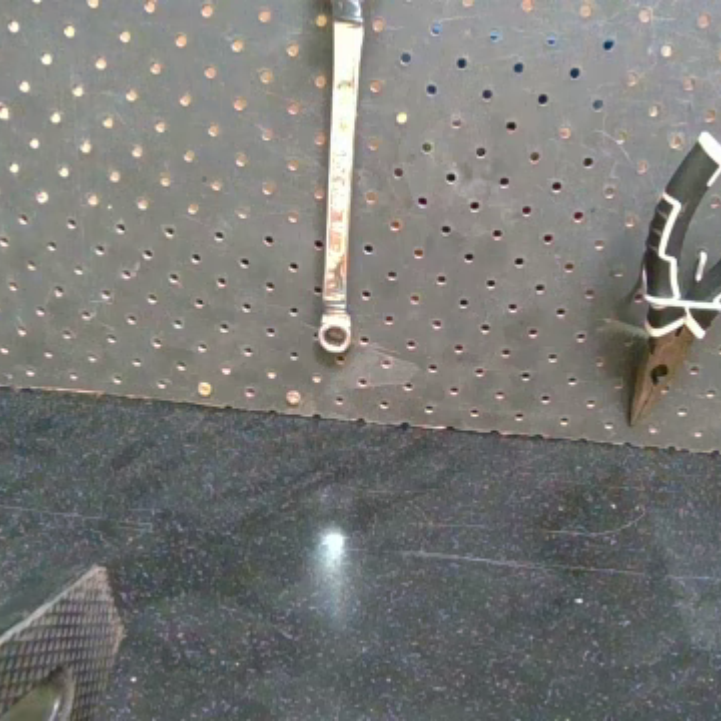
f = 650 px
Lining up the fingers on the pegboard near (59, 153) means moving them one hundred ninety-six millimetres left and twenty-three millimetres up.
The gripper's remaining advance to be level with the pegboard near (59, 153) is two hundred fifty-six millimetres.
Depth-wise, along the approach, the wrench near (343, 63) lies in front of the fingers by two hundred fifty millimetres.
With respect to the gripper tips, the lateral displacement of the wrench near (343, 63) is forty-eight millimetres left.
